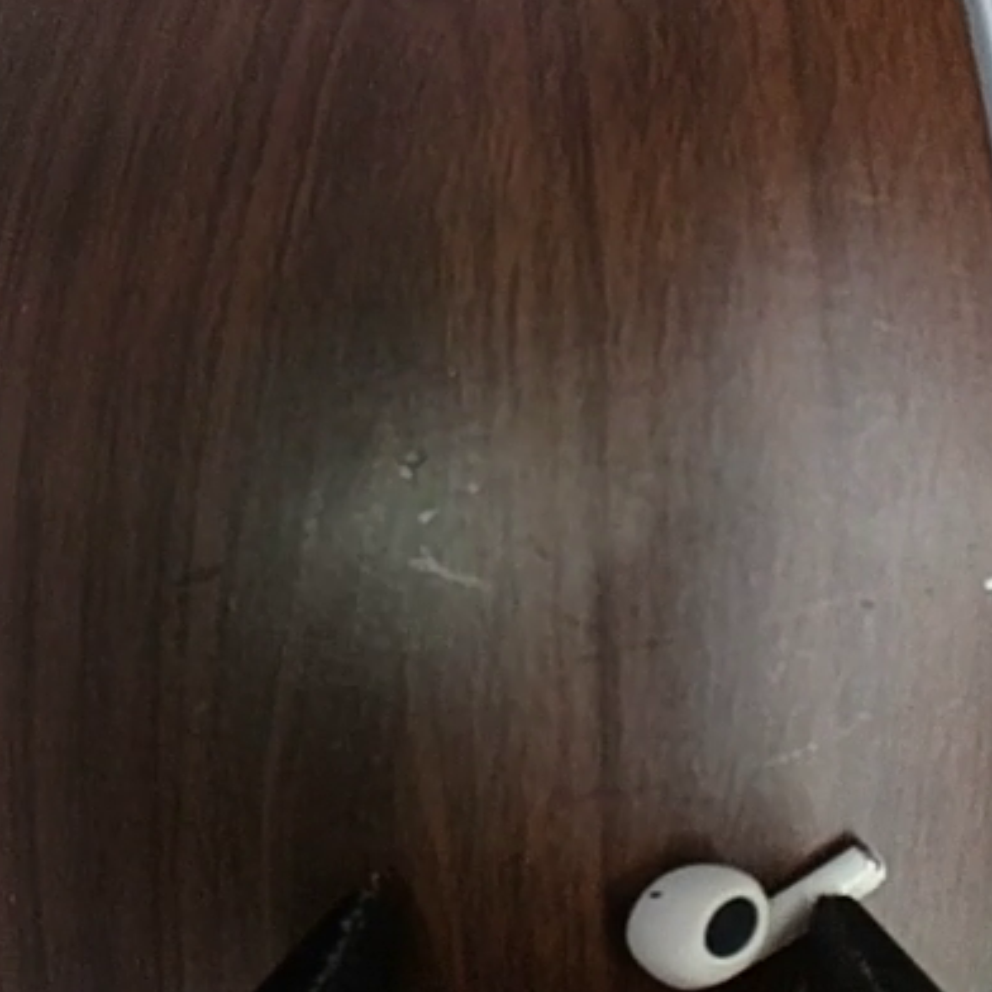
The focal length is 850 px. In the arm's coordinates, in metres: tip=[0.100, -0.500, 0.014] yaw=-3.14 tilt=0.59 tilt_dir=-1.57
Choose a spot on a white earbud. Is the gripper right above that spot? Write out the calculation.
White earbud: at (702, 927)
Spot straight below the gripper: (600, 935)
Offset right in the image ≈ 0.012 m
Offset up in the image ≈ 0.002 m
Image right, in the arm's axes = (cos(yaw), sin(yaw)) = (cos(-3.14), sin(-3.14)) = (-1.000, -0.002)
Image up, in the arm's axes = (-sin(yaw), cos(yaw)) = (0.002, -1.000)
Move = offset right × image right + offset up × image up = 0.012 × (-1.000, -0.002) + 0.002 × (0.002, -1.000) = (-0.012, -0.002) m
New position = tip + move = (0.100, -0.500) + (-0.012, -0.002) = (0.088, -0.502) m
Length of the move = √((-0.012)² + (-0.002)²) = 0.012 m
Lined up (within 0.02 m)? 0.012 < 0.02, so yes
